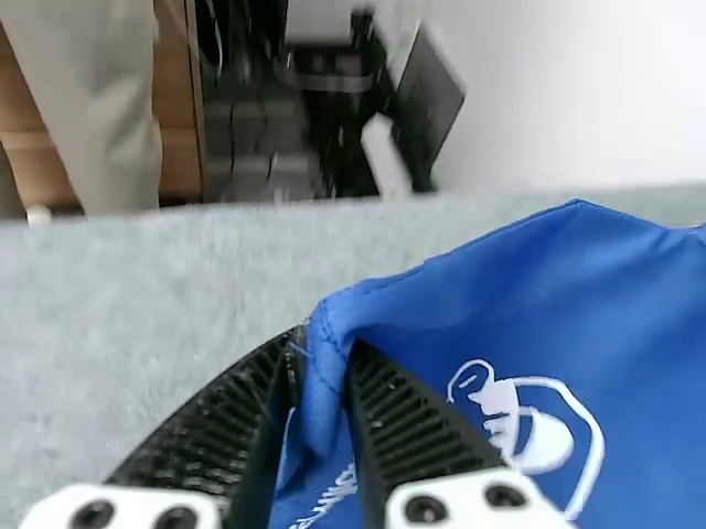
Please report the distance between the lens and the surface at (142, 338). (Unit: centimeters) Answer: 38 centimeters
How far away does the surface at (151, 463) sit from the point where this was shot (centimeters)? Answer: 8 centimeters
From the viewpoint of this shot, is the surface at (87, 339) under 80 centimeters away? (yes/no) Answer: yes
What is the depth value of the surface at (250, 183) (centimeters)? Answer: 137 centimeters
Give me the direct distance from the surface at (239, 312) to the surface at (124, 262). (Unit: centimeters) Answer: 11 centimeters
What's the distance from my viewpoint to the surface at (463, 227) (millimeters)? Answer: 494 millimeters
